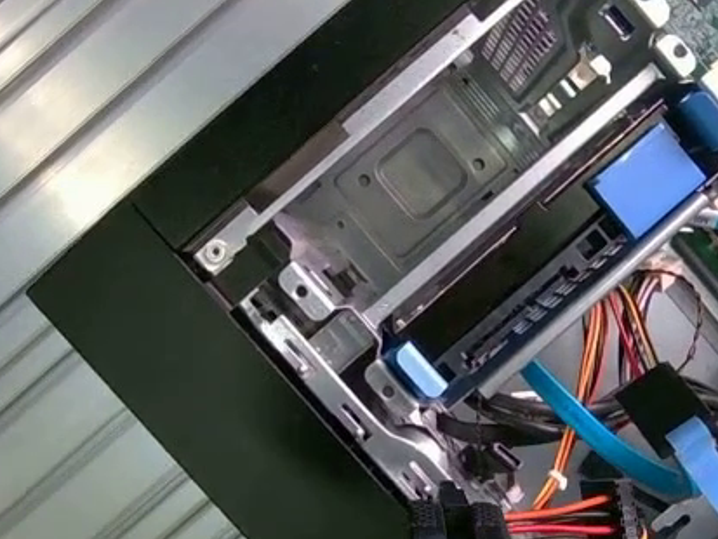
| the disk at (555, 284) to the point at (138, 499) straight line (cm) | 26.3 |
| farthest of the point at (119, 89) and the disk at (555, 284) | point at (119, 89) |
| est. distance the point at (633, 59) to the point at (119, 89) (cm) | 25.6 |
